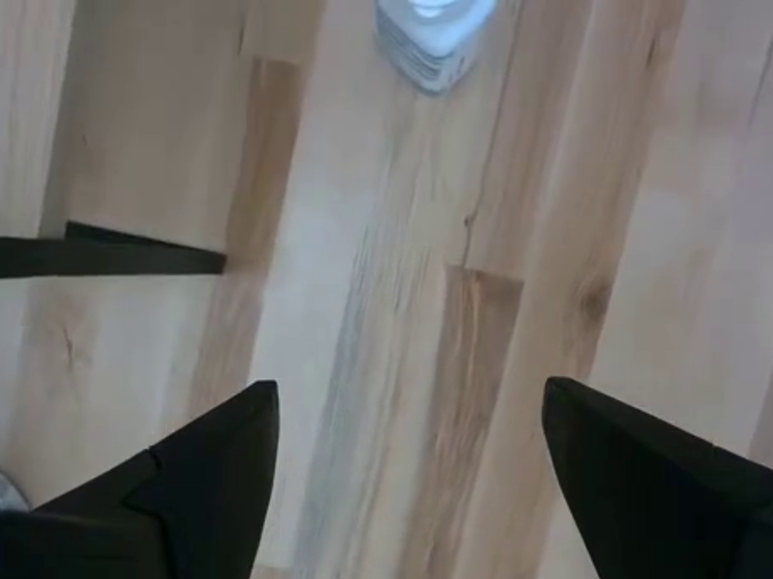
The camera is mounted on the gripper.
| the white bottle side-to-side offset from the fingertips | 1.5 cm right |
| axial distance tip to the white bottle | 13.6 cm |
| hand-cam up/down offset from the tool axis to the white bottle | 8.6 cm up |
